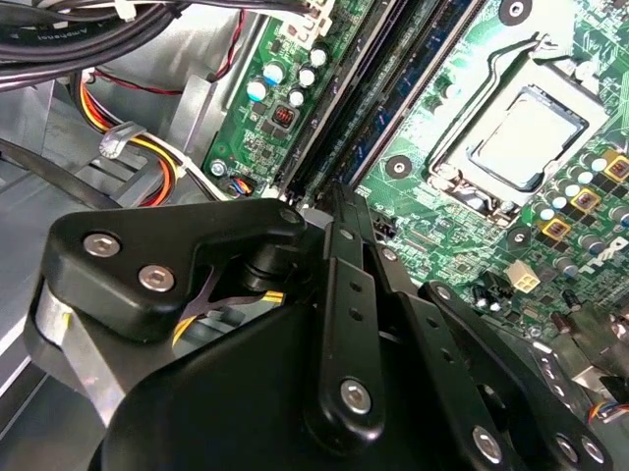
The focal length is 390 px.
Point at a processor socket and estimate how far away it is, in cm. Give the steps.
Location: (532, 117)
Endpoints: (473, 209), (560, 72)
Apparent size = sqrt((560 - 473)^2 + (209 - 72)^2) = 162 px
Physical size: about 6.7 cm
Distance from the camera = focal length * physical size / apparent size = 390 * 6.7 / 162 = 16.1 cm
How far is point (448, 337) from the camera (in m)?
0.093
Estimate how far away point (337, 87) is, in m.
0.147
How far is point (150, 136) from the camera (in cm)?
16.5
